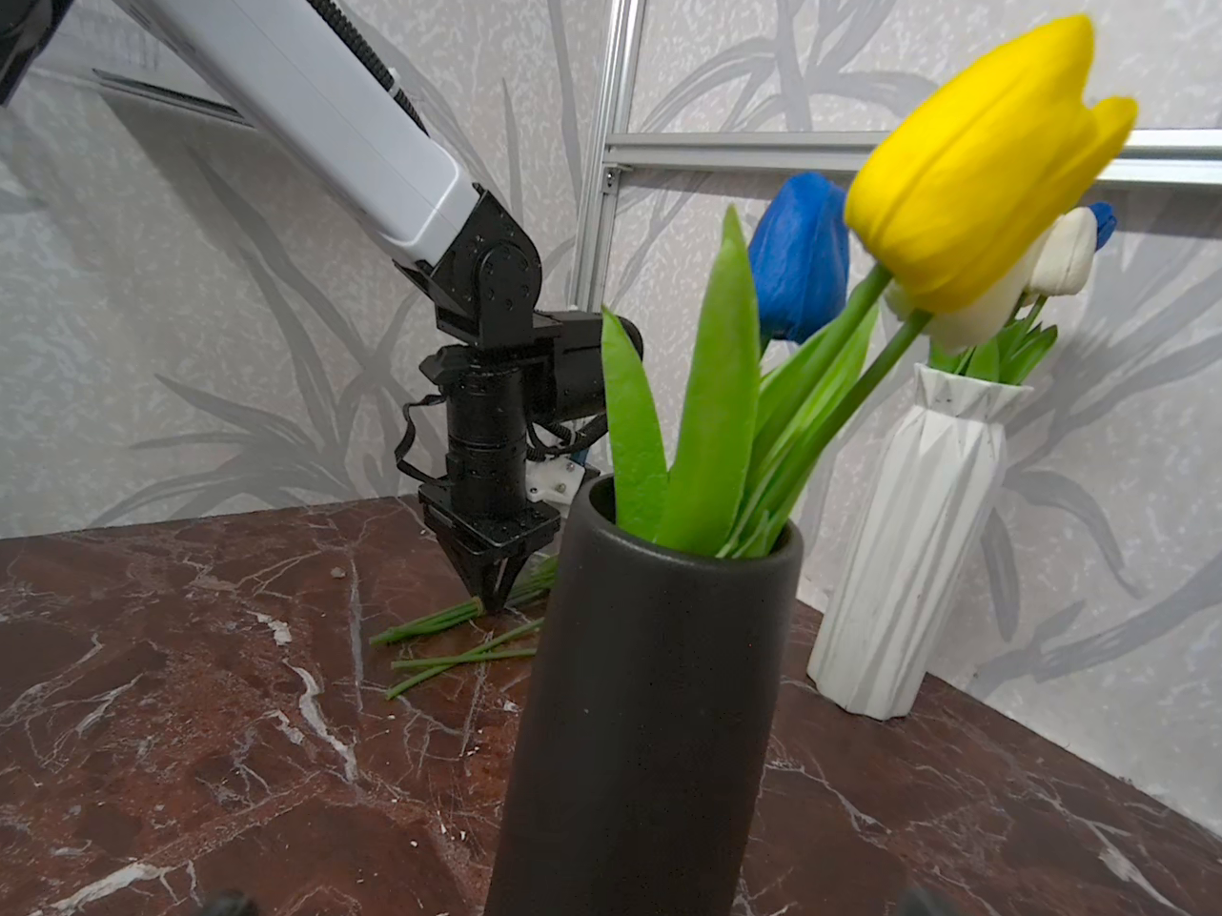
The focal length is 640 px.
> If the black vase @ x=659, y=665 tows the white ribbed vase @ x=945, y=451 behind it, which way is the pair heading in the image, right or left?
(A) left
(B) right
(A)
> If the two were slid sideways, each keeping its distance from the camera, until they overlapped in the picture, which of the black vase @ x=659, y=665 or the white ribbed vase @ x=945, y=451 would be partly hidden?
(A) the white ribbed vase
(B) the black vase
(A)
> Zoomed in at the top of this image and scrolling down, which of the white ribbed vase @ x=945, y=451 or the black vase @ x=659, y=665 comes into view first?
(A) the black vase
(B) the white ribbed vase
(B)
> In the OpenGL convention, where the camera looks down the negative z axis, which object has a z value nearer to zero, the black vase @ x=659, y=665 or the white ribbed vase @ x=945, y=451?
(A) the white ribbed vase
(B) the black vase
(B)
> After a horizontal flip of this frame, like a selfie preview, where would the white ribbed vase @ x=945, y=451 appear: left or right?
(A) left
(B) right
(A)
